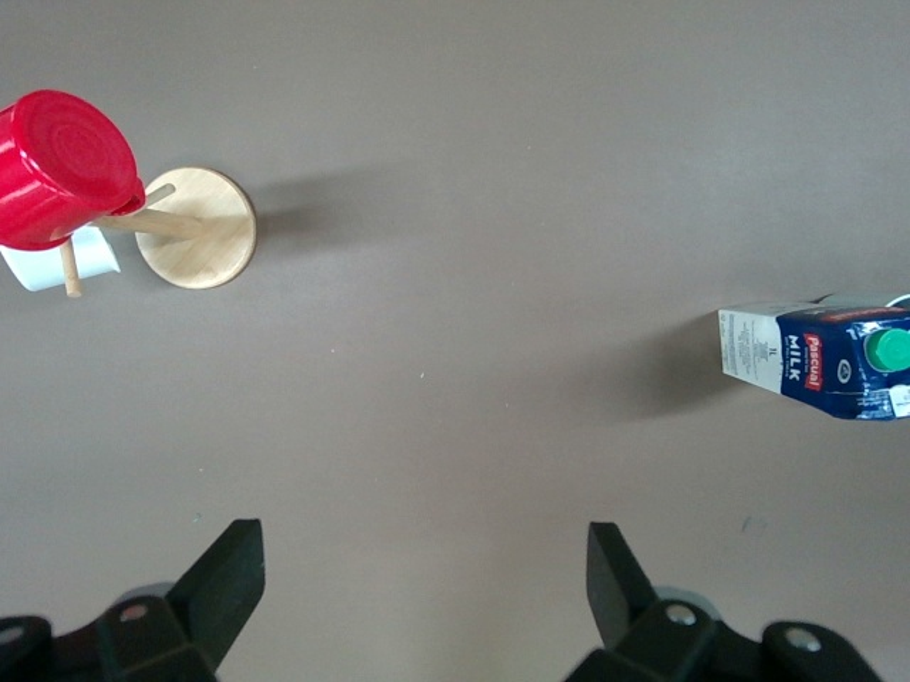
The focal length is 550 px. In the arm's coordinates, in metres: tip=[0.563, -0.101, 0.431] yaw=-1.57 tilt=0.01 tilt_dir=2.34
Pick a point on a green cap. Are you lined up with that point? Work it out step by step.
Green cap: at (889, 344)
Going straight down, the gripper lands at: (455, 364)
Offset right in the image ≈ 0.317 m
Offset up in the image ≈ 0.034 m
Image right, in the arm's axes = (cos(yaw), sin(yaw)) = (cos(-1.57), sin(-1.57)) = (0.001, -1.000)
Image up, in the arm's axes = (-sin(yaw), cos(yaw)) = (1.000, 0.001)
Move = offset right × image right + offset up × image up = 0.317 × (0.001, -1.000) + 0.034 × (1.000, 0.001) = (0.034, -0.317) m
Target = tip + move = (0.563, -0.101) + (0.034, -0.317) = (0.597, -0.418) m
Length of the move = √(0.034² + (-0.317)²) = 0.319 m
Lined up (within 0.02 m)? 0.319 ≥ 0.02, so no
